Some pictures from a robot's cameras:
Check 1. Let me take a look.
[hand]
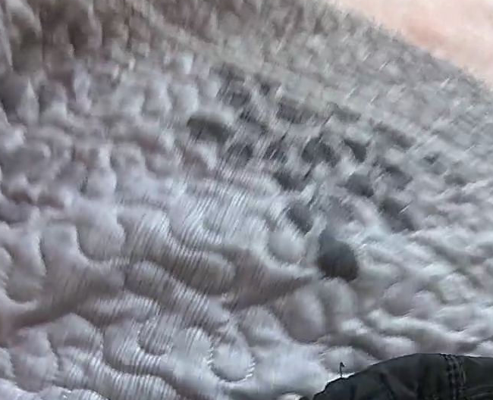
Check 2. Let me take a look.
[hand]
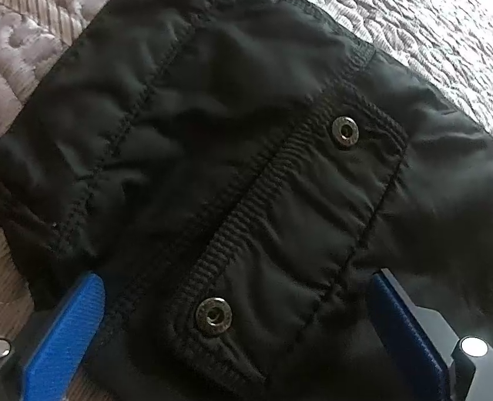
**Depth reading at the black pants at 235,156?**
12.2 centimeters

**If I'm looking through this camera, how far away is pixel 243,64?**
12.7 centimeters

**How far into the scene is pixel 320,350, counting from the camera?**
11.3 centimeters

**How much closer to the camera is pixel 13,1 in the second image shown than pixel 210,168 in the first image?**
11.0 centimeters

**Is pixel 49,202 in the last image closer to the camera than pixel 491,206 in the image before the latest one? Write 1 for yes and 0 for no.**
1

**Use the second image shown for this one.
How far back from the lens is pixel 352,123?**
13.4 centimeters

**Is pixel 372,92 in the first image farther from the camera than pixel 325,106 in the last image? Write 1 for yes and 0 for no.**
1

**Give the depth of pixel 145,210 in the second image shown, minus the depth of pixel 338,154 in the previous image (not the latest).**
-16.8 centimeters

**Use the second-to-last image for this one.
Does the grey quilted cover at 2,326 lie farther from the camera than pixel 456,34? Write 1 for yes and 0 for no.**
0

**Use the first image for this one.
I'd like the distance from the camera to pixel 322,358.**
20.4 centimeters

